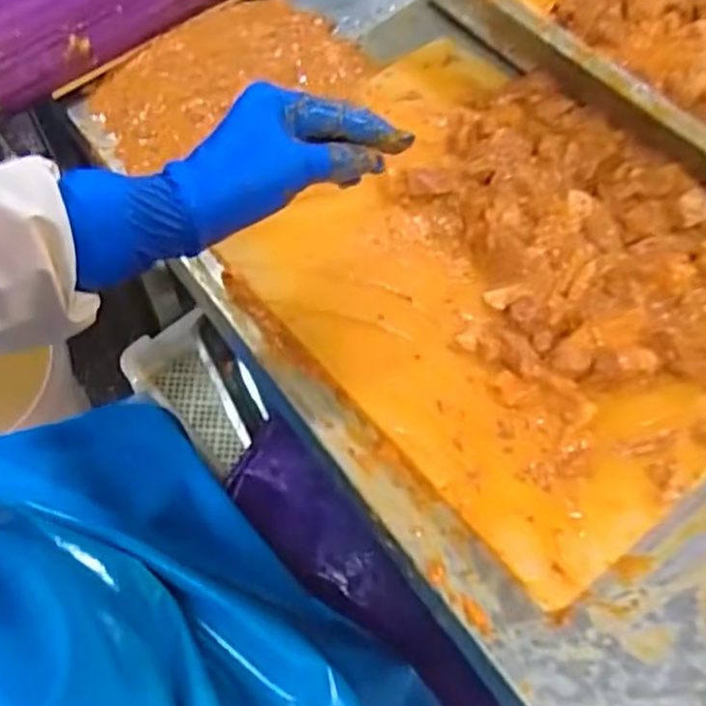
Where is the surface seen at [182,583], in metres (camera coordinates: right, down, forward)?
(-0.137, 0.180, 0.566)

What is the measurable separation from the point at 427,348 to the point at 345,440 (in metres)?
0.082

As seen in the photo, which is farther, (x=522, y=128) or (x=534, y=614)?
(x=522, y=128)

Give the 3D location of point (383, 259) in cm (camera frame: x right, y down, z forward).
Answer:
(1.8, -6.7, 53.0)

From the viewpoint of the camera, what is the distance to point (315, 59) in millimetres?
640

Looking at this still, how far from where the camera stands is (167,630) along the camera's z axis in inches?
20.19

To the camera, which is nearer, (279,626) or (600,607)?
(600,607)

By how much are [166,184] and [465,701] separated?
731 mm

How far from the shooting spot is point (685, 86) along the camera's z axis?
0.617 metres

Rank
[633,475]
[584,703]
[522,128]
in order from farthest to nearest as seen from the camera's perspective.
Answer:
[522,128], [633,475], [584,703]

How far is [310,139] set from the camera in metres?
0.426

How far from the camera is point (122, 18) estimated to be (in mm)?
633

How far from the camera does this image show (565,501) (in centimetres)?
44.5

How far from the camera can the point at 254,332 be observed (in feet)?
1.693

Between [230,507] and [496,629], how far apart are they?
0.409 m

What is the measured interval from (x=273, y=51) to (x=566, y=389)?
38.9cm

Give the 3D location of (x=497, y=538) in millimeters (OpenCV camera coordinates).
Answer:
(78, 105, 435)

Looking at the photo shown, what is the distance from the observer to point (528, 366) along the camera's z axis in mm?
474

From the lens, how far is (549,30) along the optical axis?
559 mm

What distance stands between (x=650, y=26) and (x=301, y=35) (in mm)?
290

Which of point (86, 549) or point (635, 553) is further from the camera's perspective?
point (86, 549)

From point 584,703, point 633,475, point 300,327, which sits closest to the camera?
point 584,703

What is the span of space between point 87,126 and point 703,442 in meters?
0.535
